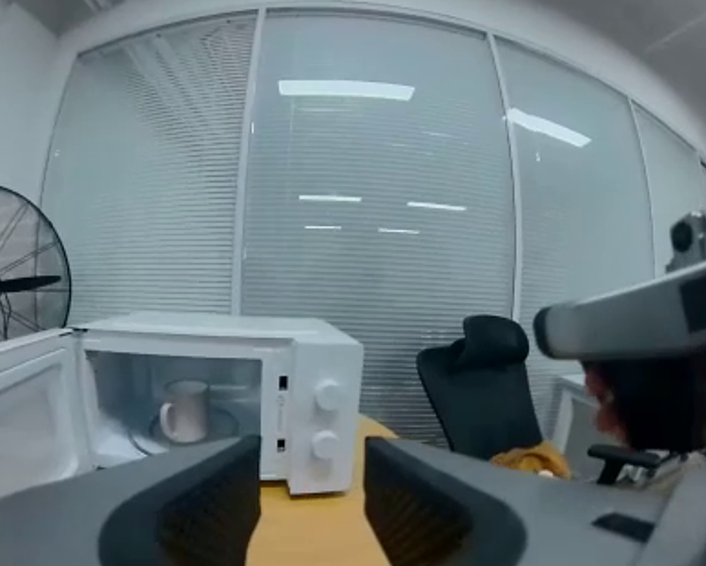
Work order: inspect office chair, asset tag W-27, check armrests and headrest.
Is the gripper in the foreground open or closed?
The gripper is open, with a gap between its two fingers.
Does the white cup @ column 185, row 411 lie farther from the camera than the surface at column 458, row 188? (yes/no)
No.
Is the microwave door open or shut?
The microwave door is open.
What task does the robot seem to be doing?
Microwave task with a mug
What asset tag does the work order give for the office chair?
The asset tag for the office chair is W-27.
